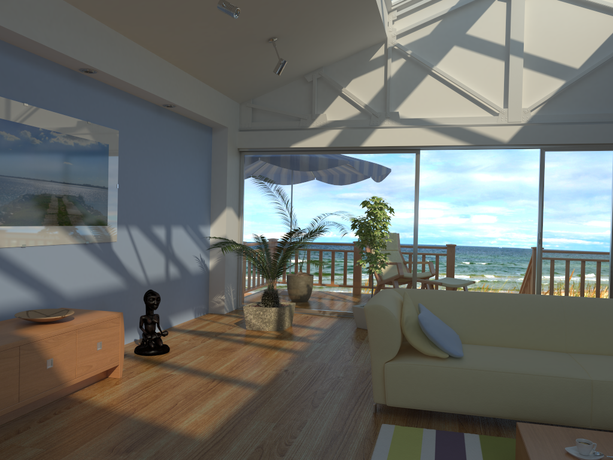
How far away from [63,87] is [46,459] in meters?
2.56

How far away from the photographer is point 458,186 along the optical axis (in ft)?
40.3

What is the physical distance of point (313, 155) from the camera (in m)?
6.42

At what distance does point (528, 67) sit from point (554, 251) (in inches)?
79.3

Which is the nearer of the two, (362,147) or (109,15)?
(109,15)

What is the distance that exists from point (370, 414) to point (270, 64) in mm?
3949

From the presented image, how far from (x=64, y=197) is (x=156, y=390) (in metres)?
1.55

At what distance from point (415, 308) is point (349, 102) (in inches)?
137

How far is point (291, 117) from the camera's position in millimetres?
6458

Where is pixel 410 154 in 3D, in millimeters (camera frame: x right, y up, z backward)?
(1207, 868, -6131)

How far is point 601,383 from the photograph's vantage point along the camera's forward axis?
109 inches

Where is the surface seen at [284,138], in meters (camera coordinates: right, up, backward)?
(-0.26, 1.10, -6.38)

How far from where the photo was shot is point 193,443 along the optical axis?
8.70ft

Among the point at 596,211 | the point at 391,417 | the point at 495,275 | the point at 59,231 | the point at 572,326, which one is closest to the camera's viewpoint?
the point at 391,417

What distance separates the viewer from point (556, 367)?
2913 mm

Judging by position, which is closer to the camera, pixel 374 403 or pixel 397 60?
pixel 374 403

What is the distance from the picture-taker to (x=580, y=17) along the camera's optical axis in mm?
5649

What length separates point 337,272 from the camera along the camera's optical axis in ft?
20.9

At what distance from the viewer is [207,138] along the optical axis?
6168 millimetres

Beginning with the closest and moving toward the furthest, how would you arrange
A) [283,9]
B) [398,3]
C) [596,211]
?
[283,9] → [596,211] → [398,3]

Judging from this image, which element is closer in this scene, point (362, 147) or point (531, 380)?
point (531, 380)

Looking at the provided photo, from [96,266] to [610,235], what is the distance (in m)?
5.05

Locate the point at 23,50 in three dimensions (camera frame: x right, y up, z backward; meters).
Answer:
(-1.85, 1.17, -3.47)
